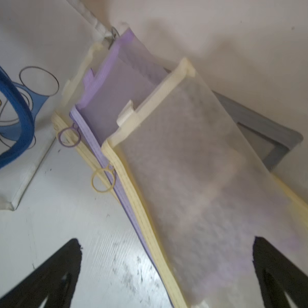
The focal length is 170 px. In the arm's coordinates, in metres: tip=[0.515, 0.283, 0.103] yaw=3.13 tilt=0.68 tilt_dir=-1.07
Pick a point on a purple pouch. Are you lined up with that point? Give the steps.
Purple pouch: at (126, 80)
Going straight down, the gripper lands at: (196, 214)
Error right in the picture ~ -0.065 m
Error up in the picture ~ 0.130 m
Picture right, in the arm's axes = (cos(yaw), sin(yaw)) = (cos(3.13), sin(3.13)) = (-1.000, 0.012)
Picture up, in the arm's axes = (-sin(yaw), cos(yaw)) = (-0.012, -1.000)
Move = error right * picture right + error up * picture up = -0.065 * (-1.000, 0.012) + 0.130 * (-0.012, -1.000) = (0.063, -0.131) m
New position = tip + move = (0.515, 0.283) + (0.063, -0.131) = (0.578, 0.152) m
Length of the move = sqrt(0.063**2 + (-0.131)**2) = 0.145 m
Lined up (within 0.02 m)? 0.145 >= 0.02, so no
